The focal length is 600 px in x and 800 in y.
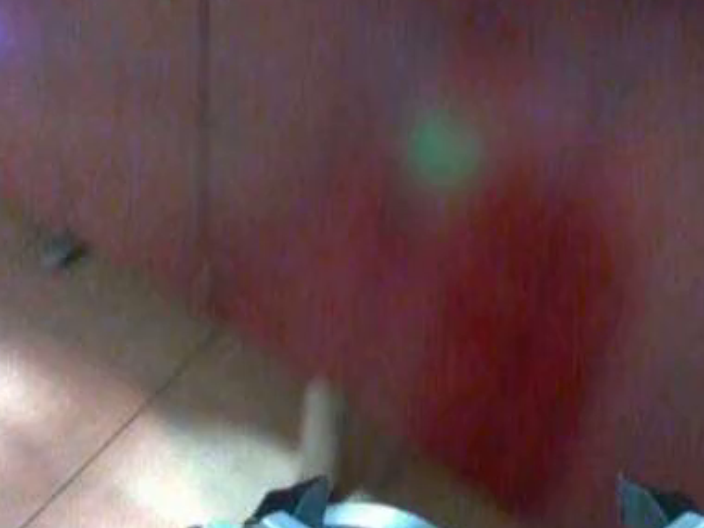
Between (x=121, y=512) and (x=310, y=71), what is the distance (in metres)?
0.46

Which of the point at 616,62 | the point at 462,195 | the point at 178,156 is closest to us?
the point at 616,62

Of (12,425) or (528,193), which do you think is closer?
(528,193)

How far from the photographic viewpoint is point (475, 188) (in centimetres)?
45.4

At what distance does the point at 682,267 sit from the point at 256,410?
60.5 cm

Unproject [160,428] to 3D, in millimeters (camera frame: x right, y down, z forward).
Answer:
(-241, 160, 809)

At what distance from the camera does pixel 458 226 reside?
0.47 metres

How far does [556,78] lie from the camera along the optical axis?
39.7 cm

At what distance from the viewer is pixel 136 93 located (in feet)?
1.98

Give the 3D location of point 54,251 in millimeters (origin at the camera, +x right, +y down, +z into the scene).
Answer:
(-443, -13, 990)

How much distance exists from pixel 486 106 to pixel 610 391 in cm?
19.2

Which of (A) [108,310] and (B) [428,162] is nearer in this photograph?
(B) [428,162]

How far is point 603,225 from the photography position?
410 mm

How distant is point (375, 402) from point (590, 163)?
0.27 m

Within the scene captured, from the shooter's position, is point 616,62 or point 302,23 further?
point 302,23

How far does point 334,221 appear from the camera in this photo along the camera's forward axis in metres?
0.53

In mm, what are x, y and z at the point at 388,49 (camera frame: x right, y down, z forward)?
(29, -120, 457)

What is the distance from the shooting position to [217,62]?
0.54m

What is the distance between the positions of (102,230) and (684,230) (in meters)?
0.58

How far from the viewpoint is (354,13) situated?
18.17 inches

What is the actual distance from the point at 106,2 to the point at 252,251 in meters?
0.21

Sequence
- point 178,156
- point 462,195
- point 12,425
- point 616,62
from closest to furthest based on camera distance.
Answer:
point 616,62
point 462,195
point 178,156
point 12,425

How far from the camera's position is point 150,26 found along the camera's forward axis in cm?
56.5
